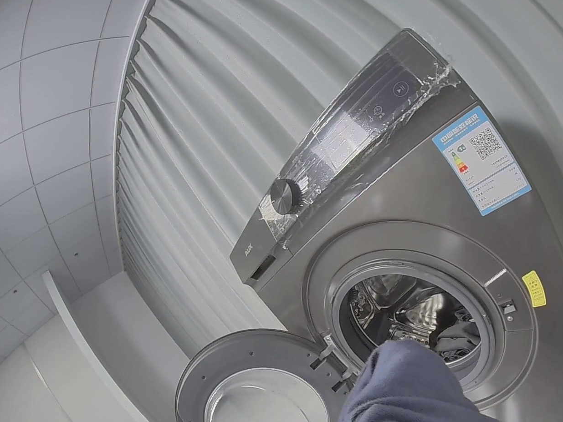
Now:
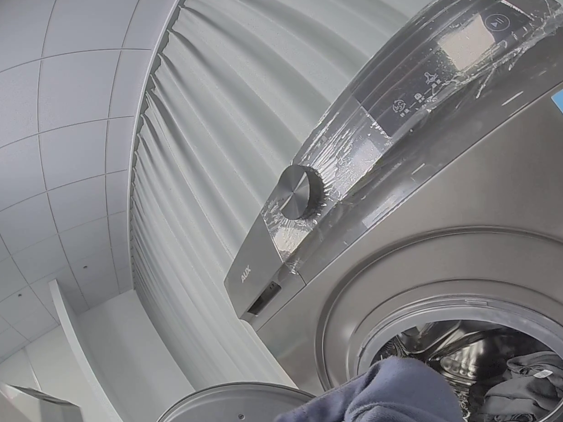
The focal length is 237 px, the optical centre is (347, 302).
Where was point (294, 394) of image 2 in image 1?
[289, 336]
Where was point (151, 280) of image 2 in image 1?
[142, 259]
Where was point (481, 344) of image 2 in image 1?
[437, 300]
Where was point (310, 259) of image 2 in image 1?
[295, 238]
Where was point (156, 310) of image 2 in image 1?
[148, 288]
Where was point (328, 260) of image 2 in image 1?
[306, 239]
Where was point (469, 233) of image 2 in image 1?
[389, 222]
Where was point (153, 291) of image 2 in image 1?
[144, 269]
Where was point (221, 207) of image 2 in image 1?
[211, 186]
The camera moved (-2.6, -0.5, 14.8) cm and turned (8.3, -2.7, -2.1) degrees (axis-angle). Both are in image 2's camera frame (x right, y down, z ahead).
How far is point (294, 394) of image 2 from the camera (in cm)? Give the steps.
In image 1: (289, 336)
Lens distortion: too large to triangulate
Depth: about 37.0 cm
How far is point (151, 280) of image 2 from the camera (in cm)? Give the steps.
In image 1: (142, 259)
Lens distortion: too large to triangulate
Depth: about 238.4 cm
